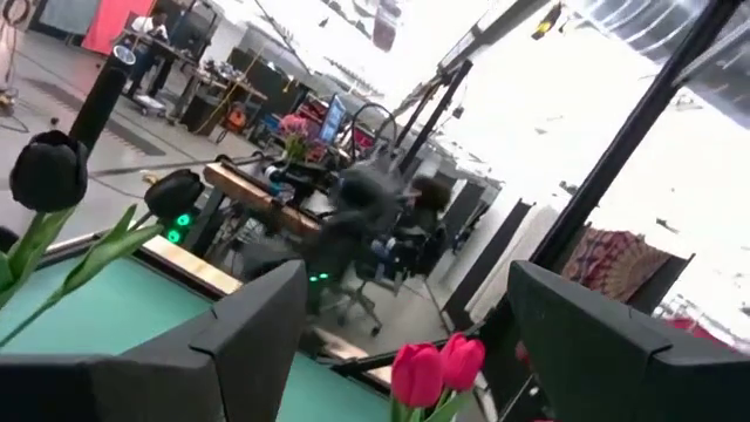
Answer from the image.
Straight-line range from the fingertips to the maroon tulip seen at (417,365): 170 mm.
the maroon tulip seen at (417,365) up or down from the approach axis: Down.
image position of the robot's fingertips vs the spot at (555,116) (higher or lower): Lower.
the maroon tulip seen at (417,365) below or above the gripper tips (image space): Below.
